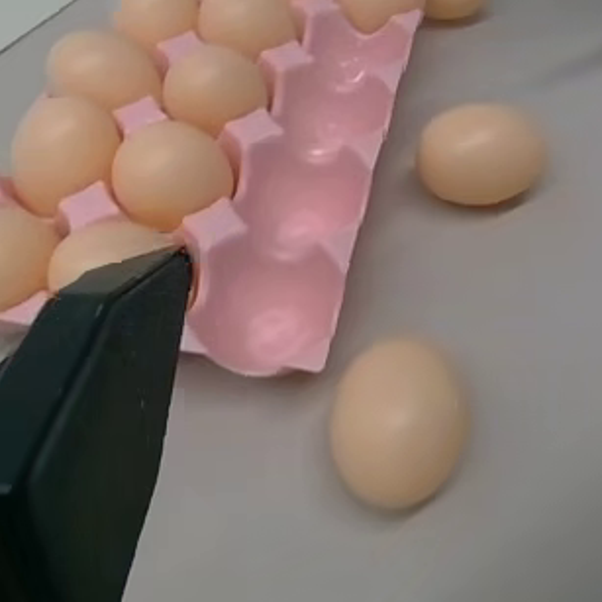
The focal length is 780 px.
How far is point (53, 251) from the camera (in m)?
0.231
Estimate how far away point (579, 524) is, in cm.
21.3
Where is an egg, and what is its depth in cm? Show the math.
Pixel: (401, 402)
Edges: (378, 507), (420, 339)
Apparent span = sqrt((420 - 378)^2 + (507 - 339)^2) = 173 px
Actual span ≈ 4.7 cm
Distance = focal length * actual span / apparent span = 780 * 4.7 / 173 = 21.2 cm
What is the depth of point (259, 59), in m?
0.310
